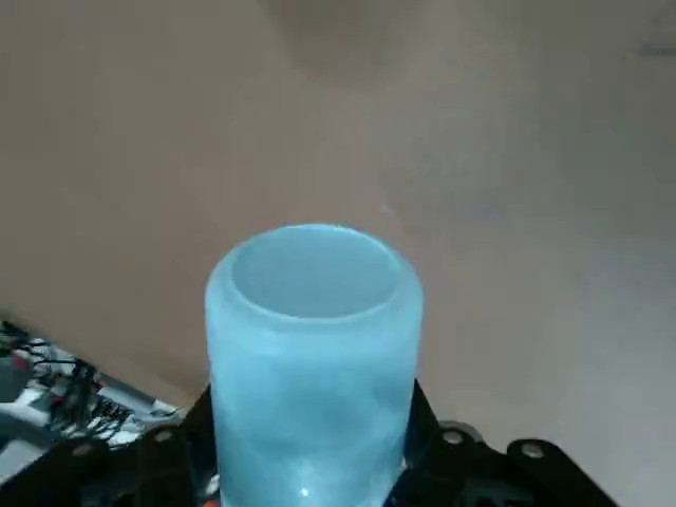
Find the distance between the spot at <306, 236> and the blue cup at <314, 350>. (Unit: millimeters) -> 38 mm
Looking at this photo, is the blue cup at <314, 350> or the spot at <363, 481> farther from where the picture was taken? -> the spot at <363, 481>
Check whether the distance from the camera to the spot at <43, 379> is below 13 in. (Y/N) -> N
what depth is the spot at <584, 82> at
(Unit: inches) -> 8.2 in
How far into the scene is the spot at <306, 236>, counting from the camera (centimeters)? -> 11.6 cm
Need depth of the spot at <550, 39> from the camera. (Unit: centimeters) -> 19.4 cm
